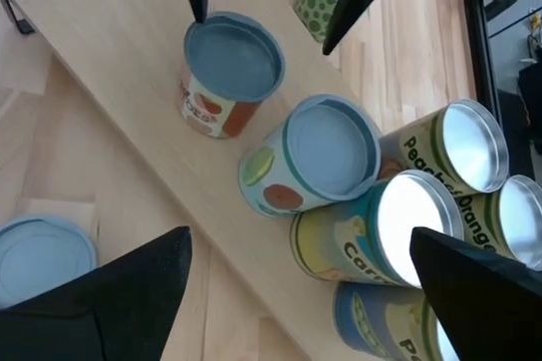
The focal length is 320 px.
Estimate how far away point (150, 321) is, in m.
0.076
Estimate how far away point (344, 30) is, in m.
0.187
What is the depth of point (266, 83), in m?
0.214
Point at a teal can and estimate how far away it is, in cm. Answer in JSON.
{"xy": [31, 262], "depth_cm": 19.8}
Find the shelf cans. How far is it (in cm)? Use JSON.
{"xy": [333, 150], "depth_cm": 19.9}
